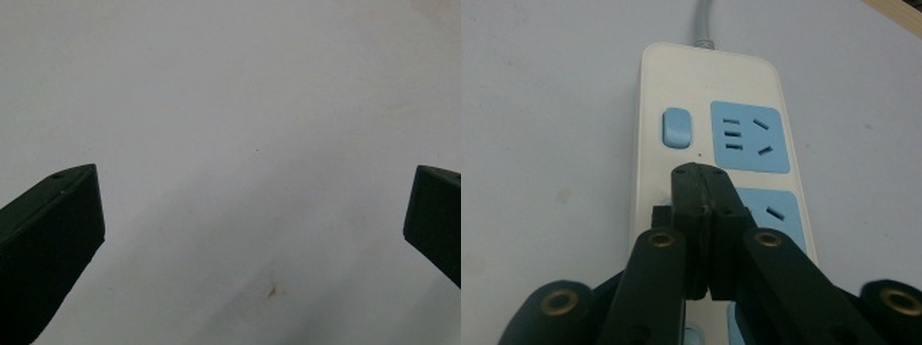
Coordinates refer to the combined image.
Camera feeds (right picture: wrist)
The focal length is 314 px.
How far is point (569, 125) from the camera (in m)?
0.16
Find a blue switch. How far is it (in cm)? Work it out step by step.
Position in the image: (676, 126)
Edge pixels: (663, 128), (691, 128)
Span in the image = 691 - 663 = 28 px
Actual span: about 1.1 cm
Distance = focal length * actual span / span in the image = 314 * 1.1 / 28 = 12.3 cm
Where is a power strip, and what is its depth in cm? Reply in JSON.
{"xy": [710, 144], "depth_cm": 13.2}
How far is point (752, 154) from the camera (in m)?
0.13
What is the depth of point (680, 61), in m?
0.15
